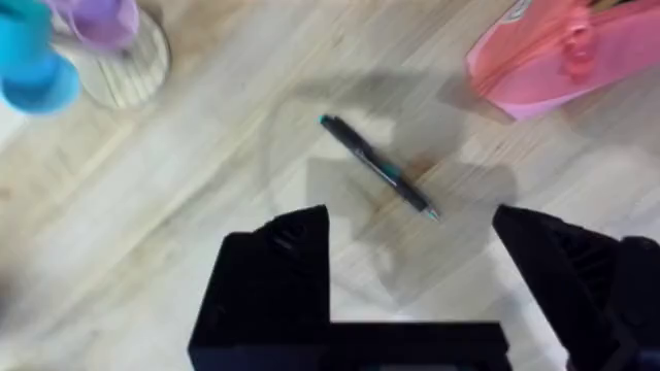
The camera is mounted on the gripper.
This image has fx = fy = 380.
Report the depth value at the purple cup at x=103, y=25. Round it.

approx. 13 inches

Taking depth into account, what's the distance between the purple cup at x=103, y=25 and the spot at pixel x=41, y=345? Round it.

approx. 15 inches

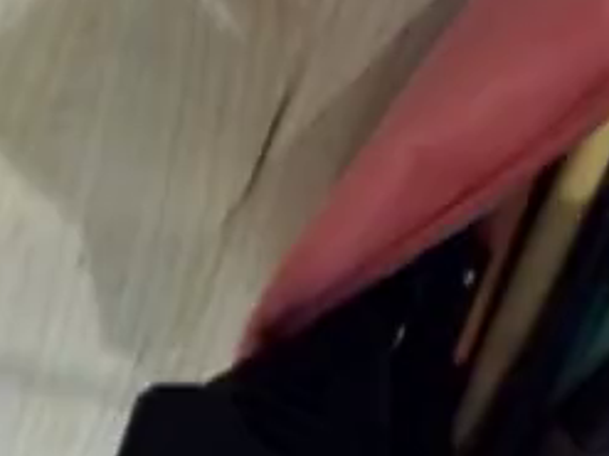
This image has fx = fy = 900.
Report the depth value at the spot at pixel x=326, y=75. Round it.

approx. 9 inches

Taking depth into account, what's the distance between the spot at pixel x=484, y=415 and the bag at x=590, y=52? Round it.

approx. 4 inches

